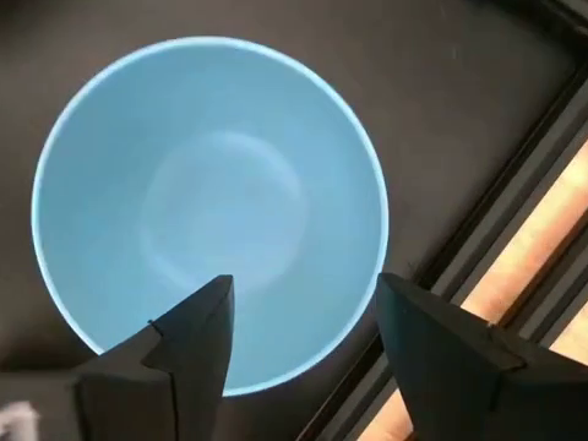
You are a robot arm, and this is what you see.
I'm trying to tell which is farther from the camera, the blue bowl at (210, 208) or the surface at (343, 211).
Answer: The blue bowl at (210, 208).
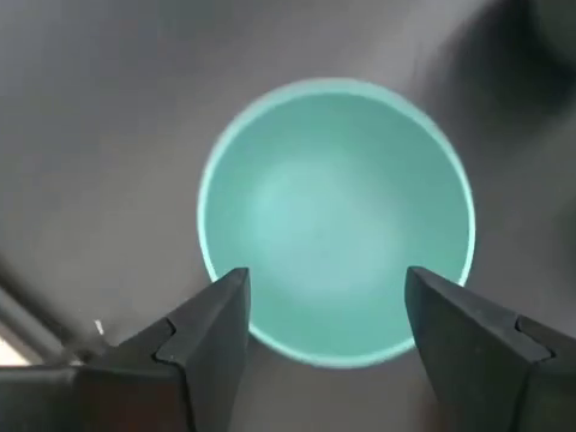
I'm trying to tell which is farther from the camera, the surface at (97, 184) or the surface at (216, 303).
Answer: The surface at (97, 184).
